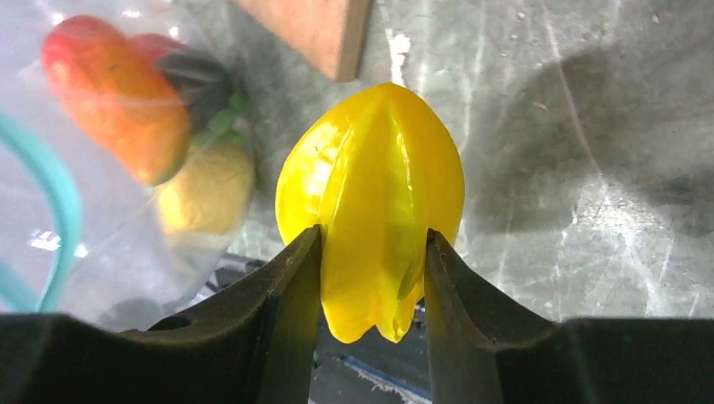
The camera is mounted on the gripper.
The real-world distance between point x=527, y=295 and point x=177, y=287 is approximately 0.23m.
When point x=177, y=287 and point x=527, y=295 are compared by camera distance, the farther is point x=177, y=287.
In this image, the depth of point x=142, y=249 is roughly 0.29m.
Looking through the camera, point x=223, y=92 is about 0.31m away.
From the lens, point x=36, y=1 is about 0.31m away.
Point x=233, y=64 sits 0.35m from the camera.
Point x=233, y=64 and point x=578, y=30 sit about 0.27m from each other.
